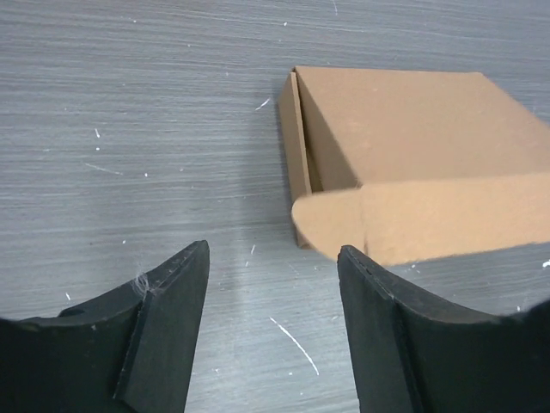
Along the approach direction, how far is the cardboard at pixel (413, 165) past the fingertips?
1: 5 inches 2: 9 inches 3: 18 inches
1
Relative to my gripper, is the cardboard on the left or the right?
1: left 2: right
2
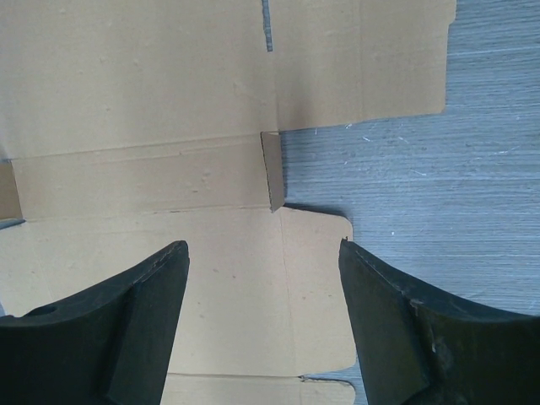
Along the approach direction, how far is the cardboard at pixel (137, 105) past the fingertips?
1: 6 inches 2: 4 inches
1
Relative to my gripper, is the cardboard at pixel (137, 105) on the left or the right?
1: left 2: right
1
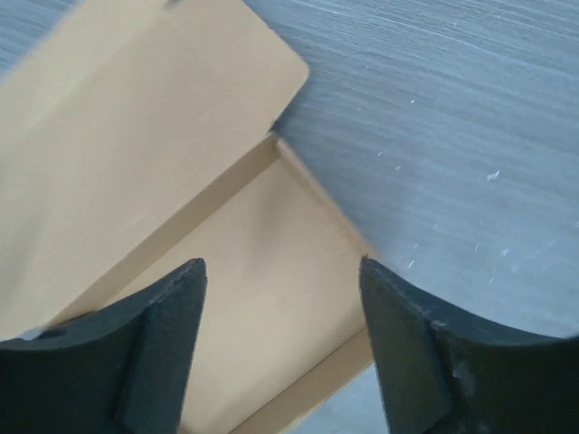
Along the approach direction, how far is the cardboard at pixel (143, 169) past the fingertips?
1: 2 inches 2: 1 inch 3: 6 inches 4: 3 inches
3
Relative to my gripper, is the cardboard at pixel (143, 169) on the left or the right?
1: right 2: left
2
